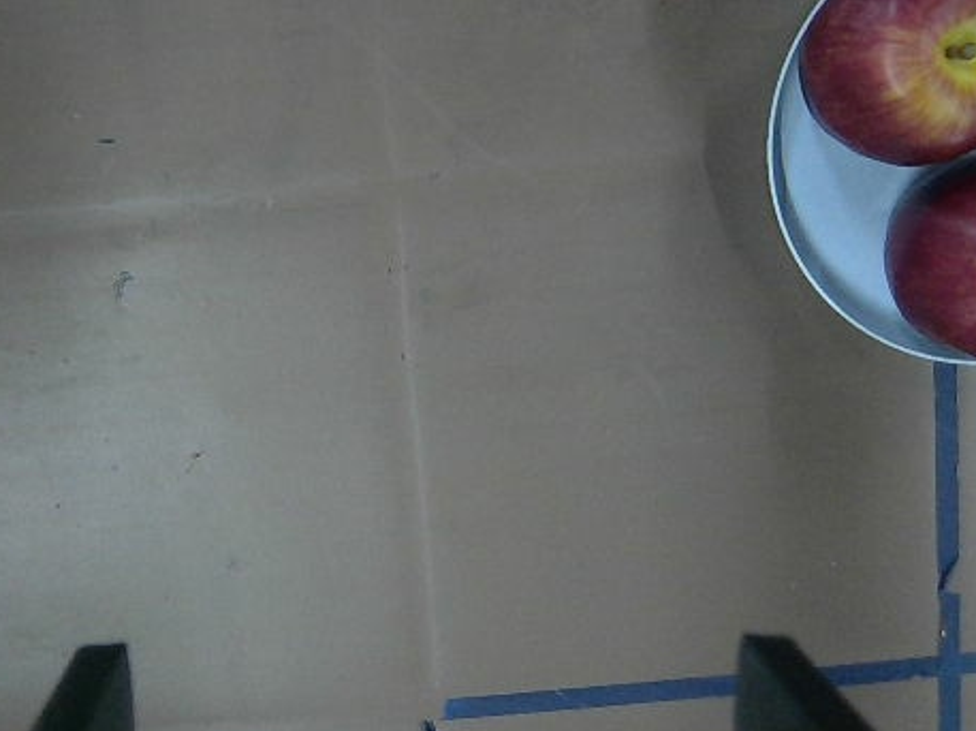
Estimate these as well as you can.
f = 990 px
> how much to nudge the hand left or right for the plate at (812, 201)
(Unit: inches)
6.9 in to the right, more or less.
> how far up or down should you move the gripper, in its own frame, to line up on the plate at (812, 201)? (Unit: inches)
Move the gripper 3.0 in up.
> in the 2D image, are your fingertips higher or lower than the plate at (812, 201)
The fingertips are lower in the 2D image.
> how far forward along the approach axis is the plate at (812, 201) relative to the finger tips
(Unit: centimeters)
26.2 cm.
